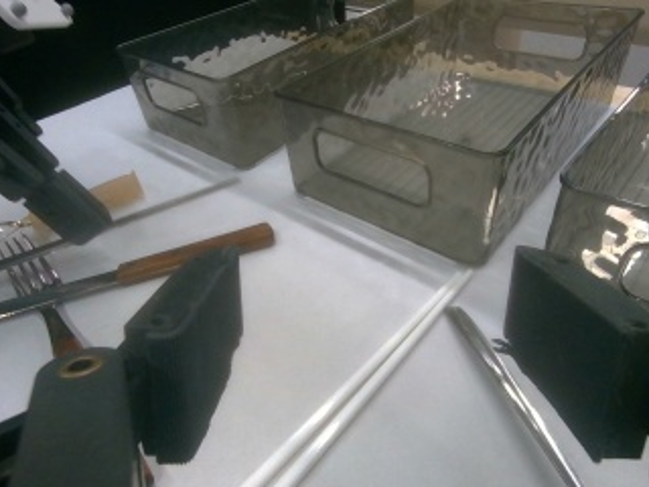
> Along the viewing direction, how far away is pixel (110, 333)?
approximately 24.7 cm
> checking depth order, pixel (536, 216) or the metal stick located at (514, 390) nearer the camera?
the metal stick located at (514, 390)
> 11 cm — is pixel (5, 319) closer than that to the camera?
no
